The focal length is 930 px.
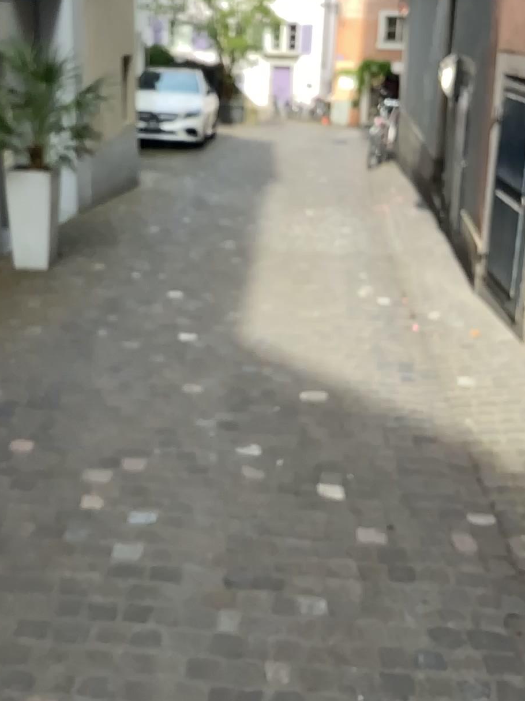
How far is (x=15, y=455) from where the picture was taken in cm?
348

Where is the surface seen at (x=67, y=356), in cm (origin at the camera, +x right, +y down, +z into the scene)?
(-96, 3, 454)

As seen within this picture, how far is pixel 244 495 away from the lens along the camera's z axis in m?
3.33

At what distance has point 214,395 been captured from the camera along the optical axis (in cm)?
420

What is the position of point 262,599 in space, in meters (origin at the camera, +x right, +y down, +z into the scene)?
(0.00, 0.70, 2.74)

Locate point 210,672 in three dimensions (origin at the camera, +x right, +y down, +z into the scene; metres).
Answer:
(-0.13, 0.80, 2.42)

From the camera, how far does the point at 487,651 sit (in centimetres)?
259

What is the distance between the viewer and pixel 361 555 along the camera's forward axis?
3001 mm

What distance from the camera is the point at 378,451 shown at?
3.75m

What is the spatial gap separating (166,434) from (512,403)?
61.1 inches

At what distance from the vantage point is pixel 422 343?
5.00 metres

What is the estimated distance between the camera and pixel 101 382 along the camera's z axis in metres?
4.25

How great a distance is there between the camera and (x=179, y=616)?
2.63 meters
